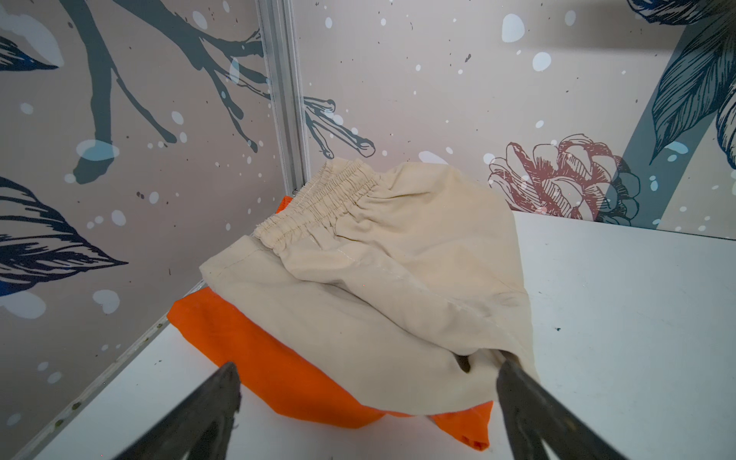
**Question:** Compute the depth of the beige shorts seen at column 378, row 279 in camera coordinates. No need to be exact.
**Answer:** 21 cm

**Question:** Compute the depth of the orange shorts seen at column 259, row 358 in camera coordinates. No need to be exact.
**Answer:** 20 cm

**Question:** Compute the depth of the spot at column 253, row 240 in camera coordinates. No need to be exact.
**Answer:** 26 cm

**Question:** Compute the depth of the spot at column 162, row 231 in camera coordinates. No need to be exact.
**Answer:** 30 cm

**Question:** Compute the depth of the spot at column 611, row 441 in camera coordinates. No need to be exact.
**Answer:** 18 cm

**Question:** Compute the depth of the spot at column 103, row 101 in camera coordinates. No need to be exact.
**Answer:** 23 cm

